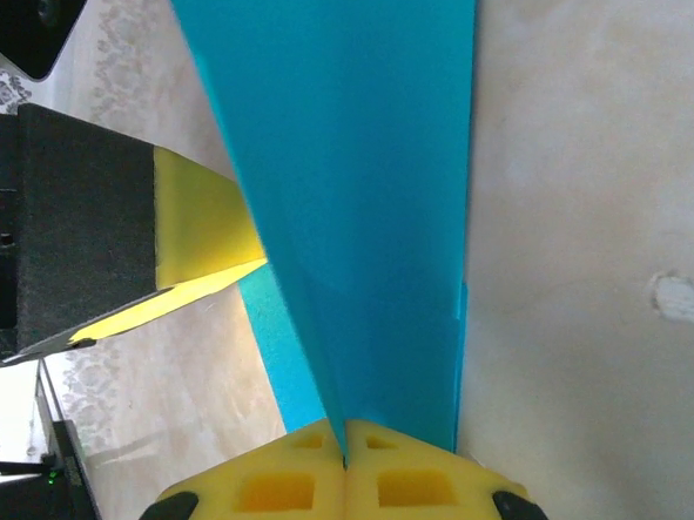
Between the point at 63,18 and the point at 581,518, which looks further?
the point at 63,18

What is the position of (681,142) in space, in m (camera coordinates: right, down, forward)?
(0.044, -0.016, 0.062)

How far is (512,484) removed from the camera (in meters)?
0.066

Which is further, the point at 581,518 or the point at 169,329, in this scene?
the point at 169,329

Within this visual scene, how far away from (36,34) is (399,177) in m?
0.132

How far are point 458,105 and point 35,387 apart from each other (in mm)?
703

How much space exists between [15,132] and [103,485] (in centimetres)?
26.3

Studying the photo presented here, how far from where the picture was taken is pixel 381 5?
8.9cm

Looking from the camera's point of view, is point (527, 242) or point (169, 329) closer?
point (527, 242)

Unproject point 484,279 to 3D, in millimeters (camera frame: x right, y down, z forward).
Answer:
(25, 4, 84)

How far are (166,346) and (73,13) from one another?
0.451 feet

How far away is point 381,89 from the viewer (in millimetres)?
88

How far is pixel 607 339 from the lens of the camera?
67 mm

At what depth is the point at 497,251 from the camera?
82mm

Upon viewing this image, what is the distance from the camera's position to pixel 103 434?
0.299 m

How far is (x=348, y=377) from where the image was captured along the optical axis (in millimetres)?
88

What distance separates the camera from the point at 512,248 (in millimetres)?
80
